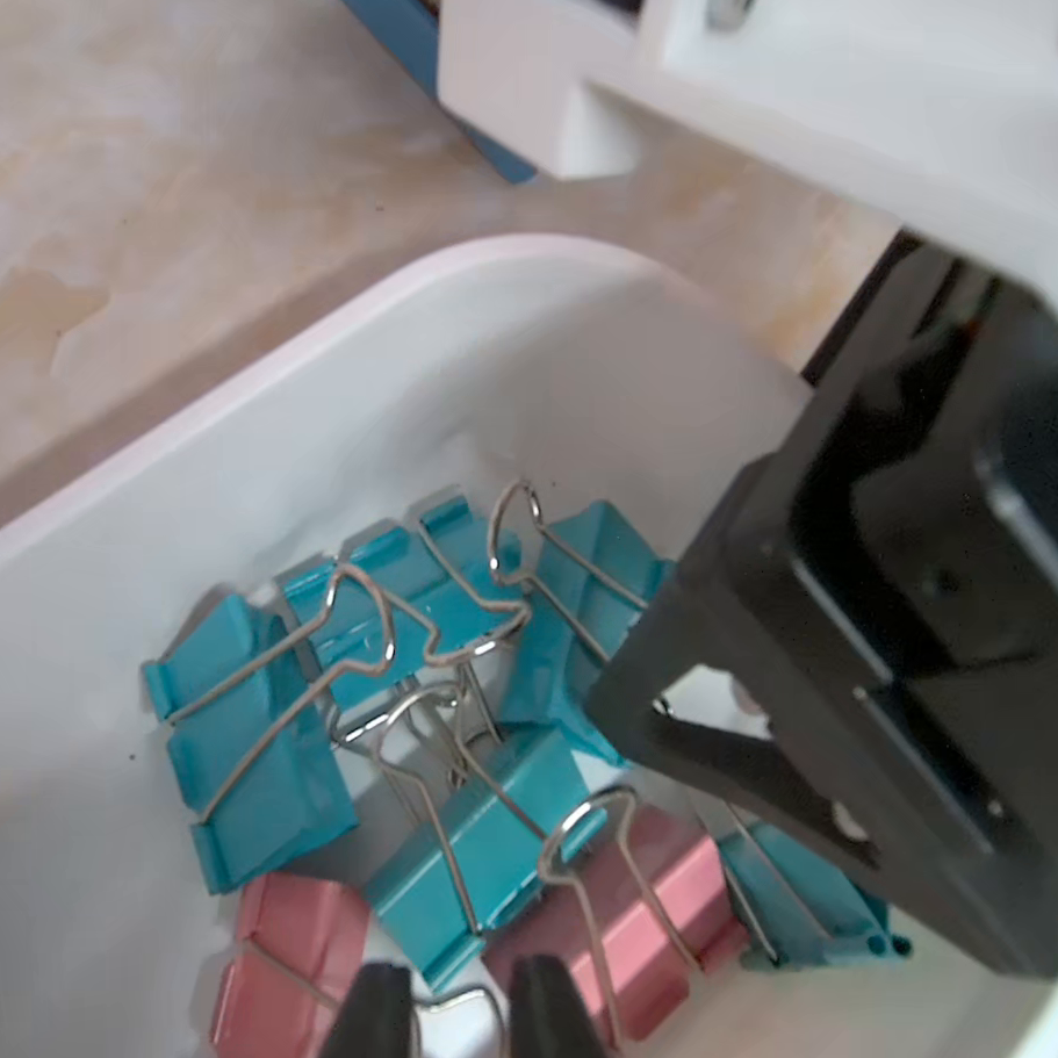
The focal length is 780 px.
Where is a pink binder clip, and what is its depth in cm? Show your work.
Pixel: (645, 894)
Opposite edges: (540, 865), (709, 971)
Size in the image = sqrt((709 - 540)^2 + (971 - 865)^2) = 199 px
Physical size: about 4.2 cm
Distance = focal length * physical size / size in the image = 780 * 4.2 / 199 = 16.5 cm
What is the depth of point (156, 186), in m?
0.236
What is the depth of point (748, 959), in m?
0.168
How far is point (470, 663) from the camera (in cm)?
19.0
